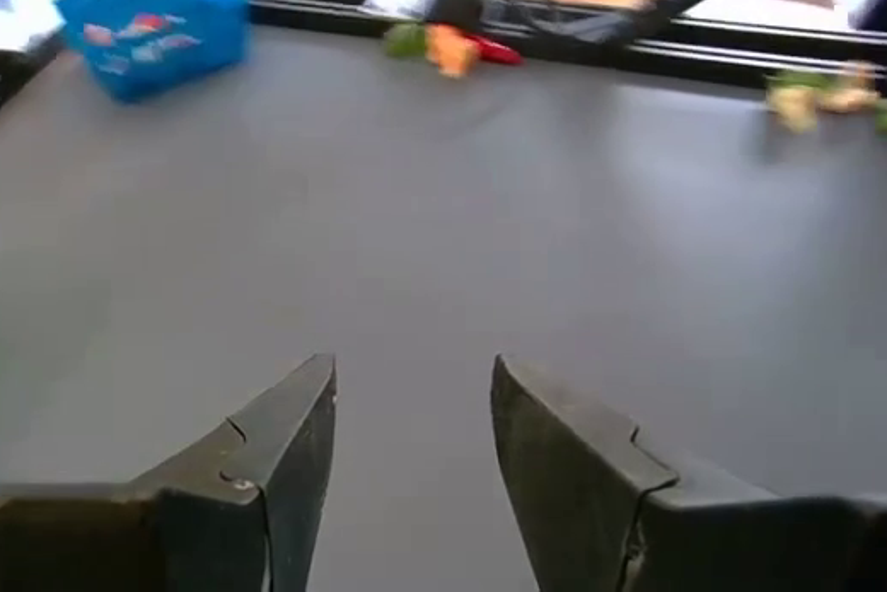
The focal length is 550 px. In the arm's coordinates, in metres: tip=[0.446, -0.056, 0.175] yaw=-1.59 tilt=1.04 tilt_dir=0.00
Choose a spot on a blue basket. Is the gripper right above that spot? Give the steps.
Blue basket: at (152, 33)
Where the gripper would land: (399, 586)
Gap right in the picture ≈ -0.184 m
Gap up in the picture ≈ 0.393 m
Picture right, in the arm's axes = (cos(yaw), sin(yaw)) = (cos(-1.59), sin(-1.59)) = (-0.019, -1.000)
Picture up, in the arm's axes = (-sin(yaw), cos(yaw)) = (1.000, -0.019)
Move = gap right × picture right + gap up × picture up = -0.184 × (-0.019, -1.000) + 0.393 × (1.000, -0.019) = (0.396, 0.177) m
Target = tip + move = (0.446, -0.056) + (0.396, 0.177) = (0.842, 0.121) m
Distance to move = √(0.396² + 0.177²) = 0.434 m
Lined up (within 0.02 m)? 0.434 ≥ 0.02, so no
